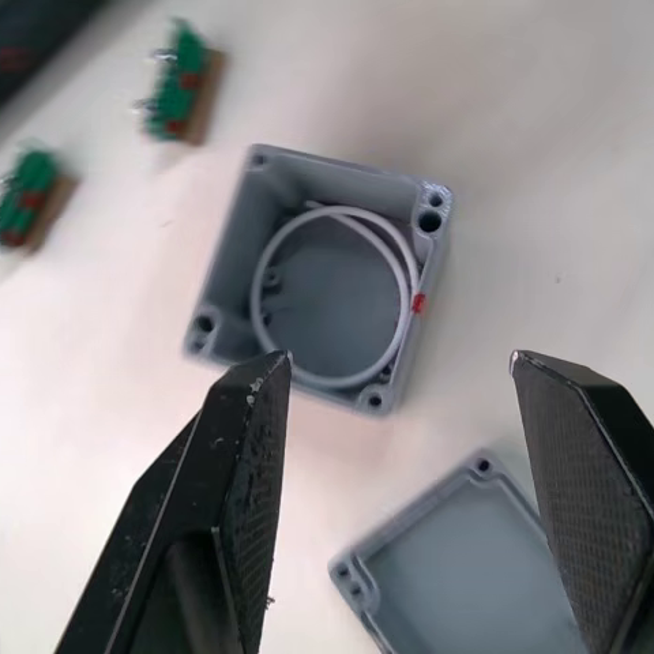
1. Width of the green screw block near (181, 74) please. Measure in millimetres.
18
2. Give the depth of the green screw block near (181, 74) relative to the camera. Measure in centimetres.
24.3
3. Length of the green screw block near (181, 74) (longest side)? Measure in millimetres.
53
